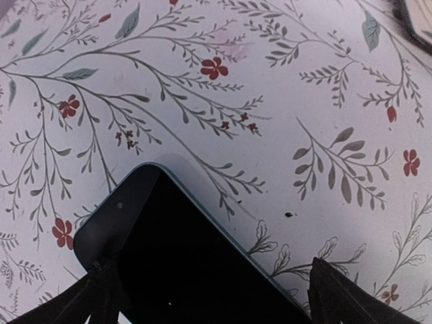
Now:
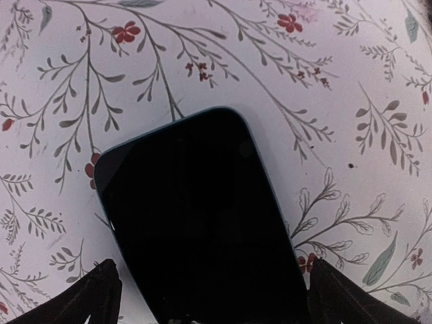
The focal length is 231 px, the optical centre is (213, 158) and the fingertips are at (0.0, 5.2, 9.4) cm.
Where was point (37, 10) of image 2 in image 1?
[5, 84]
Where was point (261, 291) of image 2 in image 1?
out of view
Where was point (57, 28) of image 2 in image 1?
[21, 104]
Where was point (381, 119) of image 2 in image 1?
[328, 155]
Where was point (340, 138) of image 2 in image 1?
[273, 187]
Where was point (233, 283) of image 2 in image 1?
out of view
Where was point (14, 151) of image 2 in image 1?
[2, 214]
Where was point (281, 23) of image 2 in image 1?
[204, 71]
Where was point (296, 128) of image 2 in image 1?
[221, 184]
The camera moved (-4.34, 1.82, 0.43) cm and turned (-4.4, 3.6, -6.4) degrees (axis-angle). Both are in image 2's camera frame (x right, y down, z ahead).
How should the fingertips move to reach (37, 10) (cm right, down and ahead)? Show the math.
Match in image 1: (5, 84)
Lens distortion: too large to triangulate
Depth by eye ~ 10.9 cm
Right of the camera ~ -12.8 cm
Down from the camera ~ -10.8 cm
Offset = (right, down, depth) - fingertips = (-12.8, -10.8, 10.9) - (0.0, 5.2, 9.4) = (-12.8, -16.0, 1.5) cm
Between the fingers? no
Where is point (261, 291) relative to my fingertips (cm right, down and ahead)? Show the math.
Match in image 1: out of view, so can't triangulate
Depth by eye ~ 9.6 cm
Right of the camera ~ 2.3 cm
Down from the camera ~ 6.3 cm
Offset = (right, down, depth) - fingertips = (2.3, 6.3, 9.6) - (0.0, 5.2, 9.4) = (2.3, 1.1, 0.2) cm
Between the fingers? maybe
